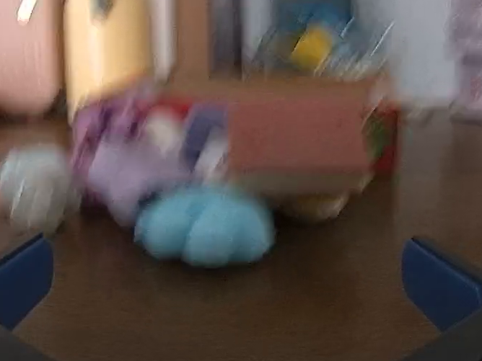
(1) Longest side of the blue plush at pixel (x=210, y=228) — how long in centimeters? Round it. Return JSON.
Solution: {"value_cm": 9}
